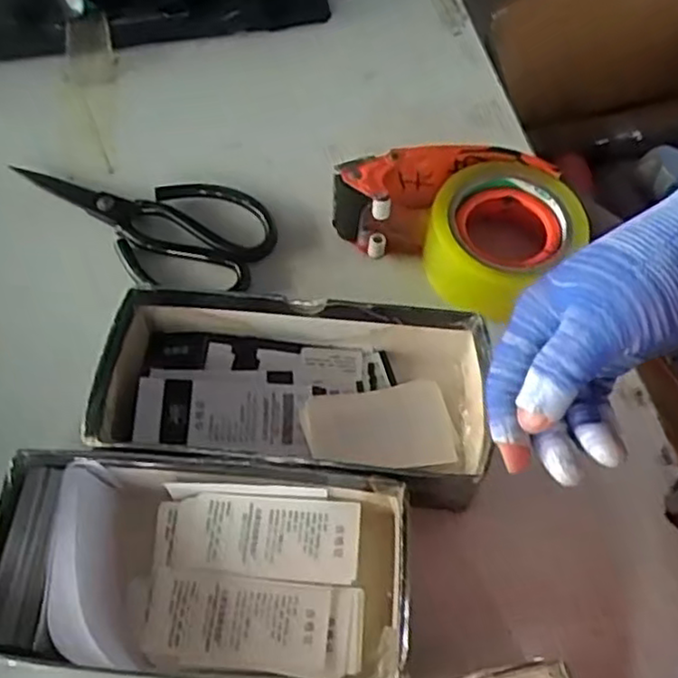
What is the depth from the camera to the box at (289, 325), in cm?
42.9
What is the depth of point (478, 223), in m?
0.470
